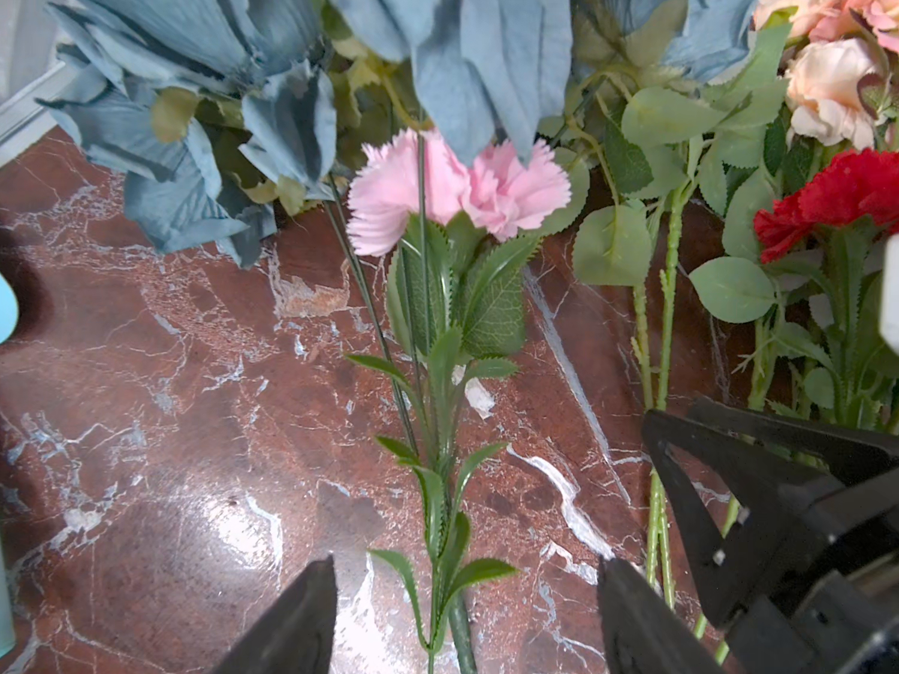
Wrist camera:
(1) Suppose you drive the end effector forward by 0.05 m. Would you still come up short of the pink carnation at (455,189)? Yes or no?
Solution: Yes
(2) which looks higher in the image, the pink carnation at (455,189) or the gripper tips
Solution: The pink carnation at (455,189)
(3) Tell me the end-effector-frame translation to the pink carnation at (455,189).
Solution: 0.004 m left, 0.074 m up, 0.074 m forward
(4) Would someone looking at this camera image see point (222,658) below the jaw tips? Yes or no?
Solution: Yes
